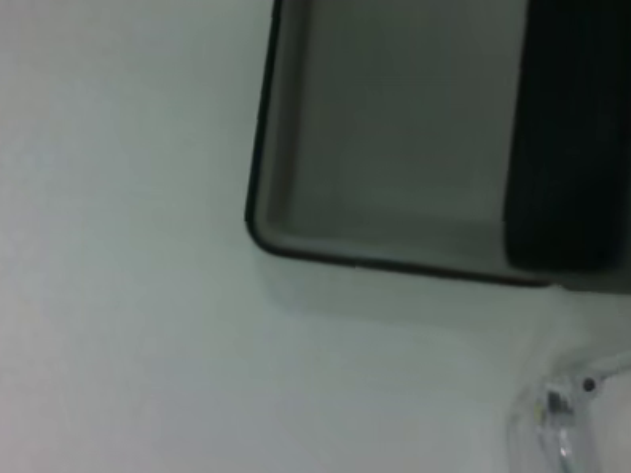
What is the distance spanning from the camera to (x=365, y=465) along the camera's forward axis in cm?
20.8

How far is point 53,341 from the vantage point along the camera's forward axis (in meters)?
0.207

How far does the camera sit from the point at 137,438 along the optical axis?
20.6cm

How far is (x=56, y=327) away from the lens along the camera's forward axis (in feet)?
0.679

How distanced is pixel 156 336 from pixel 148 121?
46mm

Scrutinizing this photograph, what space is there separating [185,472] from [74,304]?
0.042 meters

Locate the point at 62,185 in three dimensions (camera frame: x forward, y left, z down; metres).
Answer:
(0.209, 0.054, -0.011)

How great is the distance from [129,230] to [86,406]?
0.038m

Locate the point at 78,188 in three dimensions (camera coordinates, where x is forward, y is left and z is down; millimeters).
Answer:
(209, 50, -10)

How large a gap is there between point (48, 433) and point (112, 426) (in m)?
0.013

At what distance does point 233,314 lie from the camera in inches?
8.21

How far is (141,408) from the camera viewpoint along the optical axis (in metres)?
0.207

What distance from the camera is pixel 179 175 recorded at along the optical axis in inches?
8.27

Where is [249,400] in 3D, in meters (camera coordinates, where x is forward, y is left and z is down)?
(0.208, 0.014, 0.035)

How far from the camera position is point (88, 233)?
20.9 centimetres

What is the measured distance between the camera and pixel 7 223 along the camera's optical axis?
208mm

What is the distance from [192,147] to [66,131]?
0.027m

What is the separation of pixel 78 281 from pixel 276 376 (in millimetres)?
46
